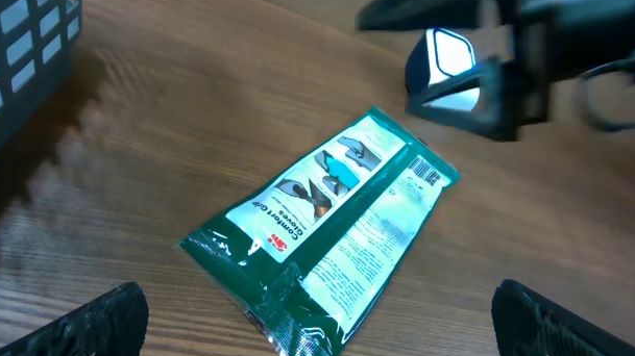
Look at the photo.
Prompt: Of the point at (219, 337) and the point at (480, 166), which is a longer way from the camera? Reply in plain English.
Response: Probably the point at (480, 166).

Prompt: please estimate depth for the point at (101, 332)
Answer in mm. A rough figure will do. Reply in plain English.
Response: That's 76 millimeters.

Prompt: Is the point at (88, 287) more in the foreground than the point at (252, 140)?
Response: Yes.

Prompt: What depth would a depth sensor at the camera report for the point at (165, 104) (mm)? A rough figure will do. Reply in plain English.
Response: Depth: 328 millimeters.

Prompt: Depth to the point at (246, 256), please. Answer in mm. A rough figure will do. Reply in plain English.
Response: The camera is 251 millimeters from the point at (246, 256).

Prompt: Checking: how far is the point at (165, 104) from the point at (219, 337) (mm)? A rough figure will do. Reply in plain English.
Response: The distance is about 222 millimeters.

